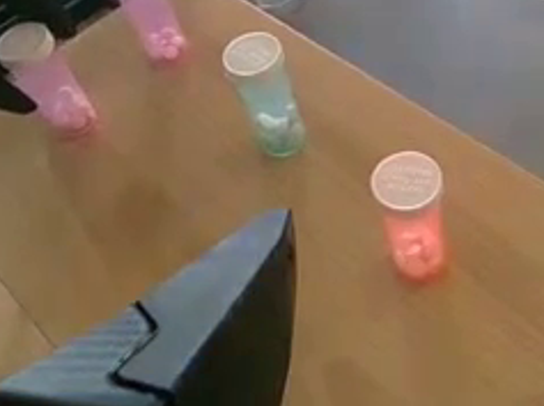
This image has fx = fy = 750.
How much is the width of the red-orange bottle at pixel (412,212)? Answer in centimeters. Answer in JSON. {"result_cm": 2.2}
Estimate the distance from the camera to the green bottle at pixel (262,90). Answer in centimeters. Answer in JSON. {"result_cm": 33.4}
